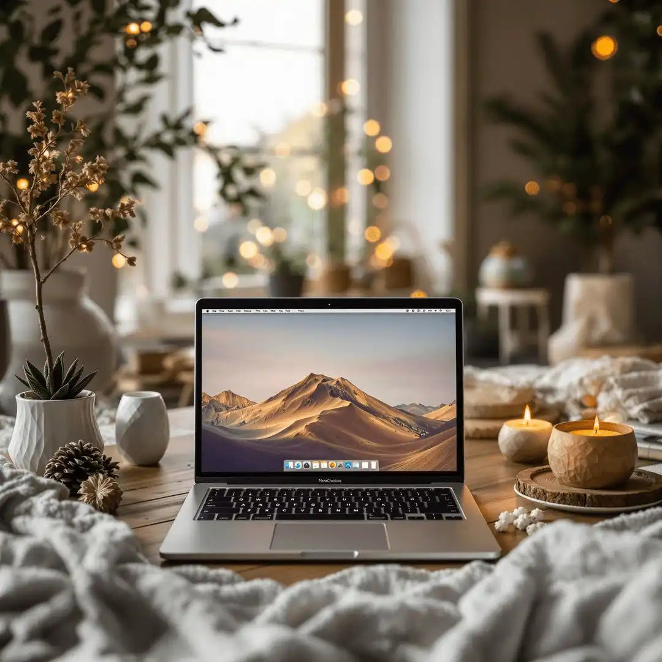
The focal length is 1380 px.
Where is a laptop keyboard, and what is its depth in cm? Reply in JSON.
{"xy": [331, 505], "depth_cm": 145.8}
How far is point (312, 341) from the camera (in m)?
1.580
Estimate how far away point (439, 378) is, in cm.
156.4
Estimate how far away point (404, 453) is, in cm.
153.6
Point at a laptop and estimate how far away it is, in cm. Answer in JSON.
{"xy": [330, 433], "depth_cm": 154.6}
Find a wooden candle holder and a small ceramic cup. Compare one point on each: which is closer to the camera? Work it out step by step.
Wooden candle holder: pixel (592, 455), depth ≈ 145.9 cm
Small ceramic cup: pixel (141, 428), depth ≈ 166.6 cm
Comparison: 145.9 < 166.6
Answer: wooden candle holder
